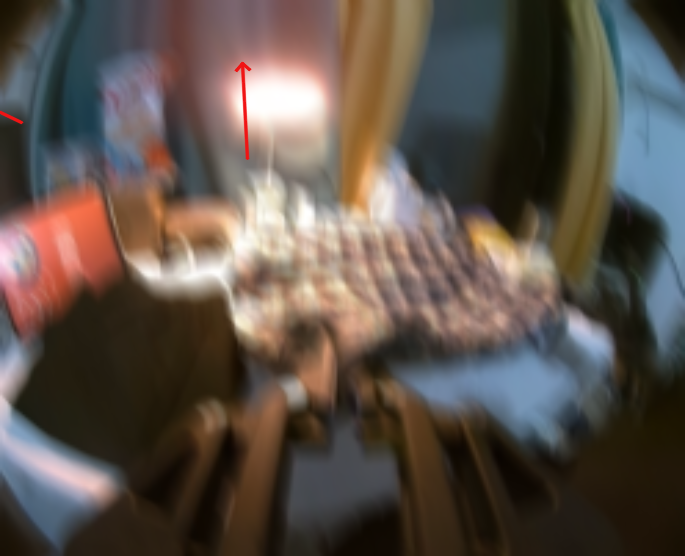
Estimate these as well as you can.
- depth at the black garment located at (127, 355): 0.21 meters
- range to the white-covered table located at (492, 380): 0.26 meters
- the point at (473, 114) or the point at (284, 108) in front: The point at (284, 108)
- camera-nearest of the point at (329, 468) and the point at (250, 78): The point at (329, 468)
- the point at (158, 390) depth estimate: 0.20 meters
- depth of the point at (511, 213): 1.08 meters
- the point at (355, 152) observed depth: 0.59 meters
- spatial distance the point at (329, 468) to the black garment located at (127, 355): 0.24 meters
